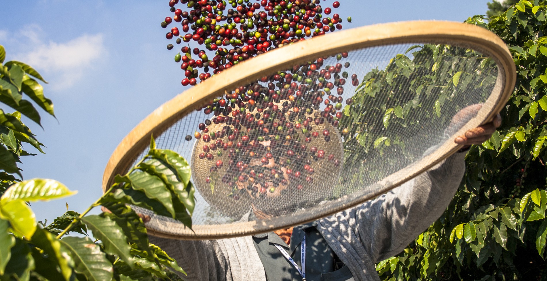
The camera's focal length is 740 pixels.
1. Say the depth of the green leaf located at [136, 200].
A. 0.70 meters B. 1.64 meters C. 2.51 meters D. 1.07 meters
D. 1.07 meters
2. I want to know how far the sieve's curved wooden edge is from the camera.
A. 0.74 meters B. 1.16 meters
B. 1.16 meters
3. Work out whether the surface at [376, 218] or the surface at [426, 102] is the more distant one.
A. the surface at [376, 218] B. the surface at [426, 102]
A. the surface at [376, 218]
